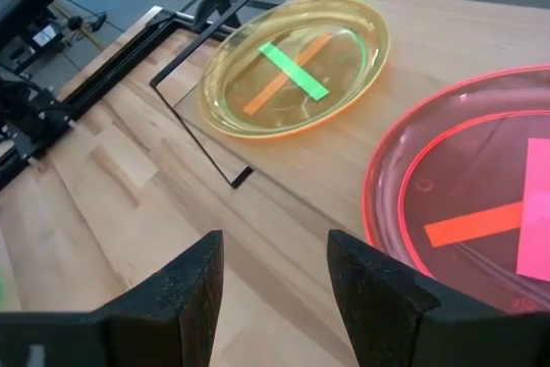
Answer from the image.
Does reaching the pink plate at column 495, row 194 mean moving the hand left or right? Right.
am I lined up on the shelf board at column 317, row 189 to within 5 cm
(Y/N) Y.
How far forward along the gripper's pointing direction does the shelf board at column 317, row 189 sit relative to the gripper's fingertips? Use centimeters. Approx. 9.7 cm.
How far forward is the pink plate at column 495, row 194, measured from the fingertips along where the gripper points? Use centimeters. Approx. 5.5 cm.
